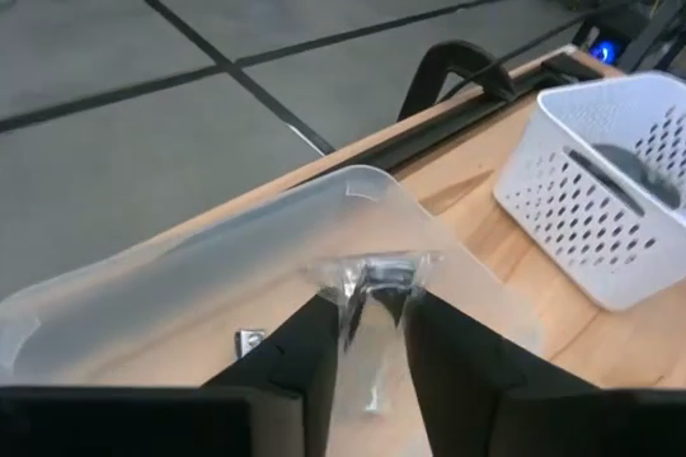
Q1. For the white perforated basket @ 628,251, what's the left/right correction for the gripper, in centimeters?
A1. 16.7 centimeters to the right, roughly.

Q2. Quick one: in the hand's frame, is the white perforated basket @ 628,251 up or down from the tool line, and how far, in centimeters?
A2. You'd move 4.1 centimeters down.

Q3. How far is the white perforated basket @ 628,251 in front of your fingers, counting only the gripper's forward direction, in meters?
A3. Roughly 0.135 meters.

